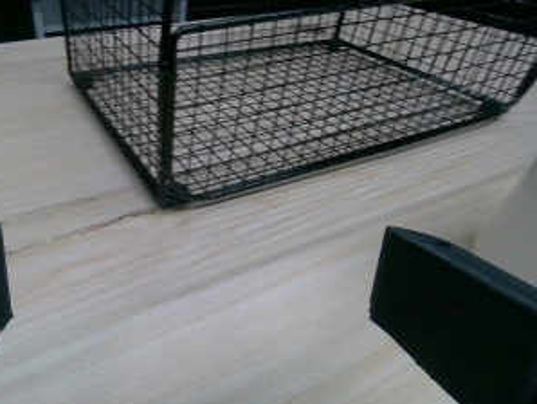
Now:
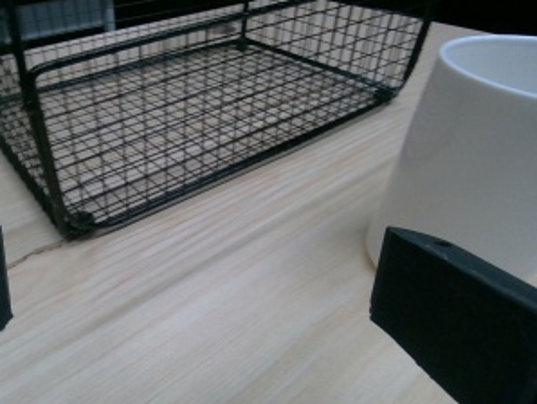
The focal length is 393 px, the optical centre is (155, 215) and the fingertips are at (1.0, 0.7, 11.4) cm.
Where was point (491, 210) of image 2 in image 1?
out of view
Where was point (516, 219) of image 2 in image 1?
out of view
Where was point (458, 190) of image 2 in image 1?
out of view
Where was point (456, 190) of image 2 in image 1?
out of view
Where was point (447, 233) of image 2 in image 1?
out of view
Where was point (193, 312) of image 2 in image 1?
[288, 292]
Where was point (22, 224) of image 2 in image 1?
[116, 188]
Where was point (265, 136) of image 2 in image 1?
[362, 135]
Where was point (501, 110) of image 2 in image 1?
out of view
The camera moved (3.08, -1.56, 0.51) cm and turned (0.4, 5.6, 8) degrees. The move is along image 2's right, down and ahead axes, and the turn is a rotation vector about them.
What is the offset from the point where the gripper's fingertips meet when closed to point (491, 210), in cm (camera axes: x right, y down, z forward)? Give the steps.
In image 1: out of view, so can't triangulate
Depth ≈ 14.2 cm
Right of the camera ≈ 12.3 cm
Down from the camera ≈ -0.2 cm
From the fingertips = (right, down, depth) - fingertips = (12.3, -0.2, 14.2) - (1.0, 0.7, 11.4) = (11.3, -0.9, 2.8) cm
Would closing now pinch that exact spot? no
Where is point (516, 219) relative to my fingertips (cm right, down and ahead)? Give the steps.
In image 1: out of view, so can't triangulate
Depth ≈ 14.0 cm
Right of the camera = (x - centre x) · depth / focal length = (516 - 155) · 14.0 / 393 = 12.9 cm
Down from the camera = (y - centre y) · depth / focal length = (219 - 215) · 14.0 / 393 = 0.1 cm
From the fingertips = (right, down, depth) - fingertips = (12.9, 0.1, 14.0) - (1.0, 0.7, 11.4) = (11.9, -0.6, 2.6) cm
Would closing now pinch that exact spot? no
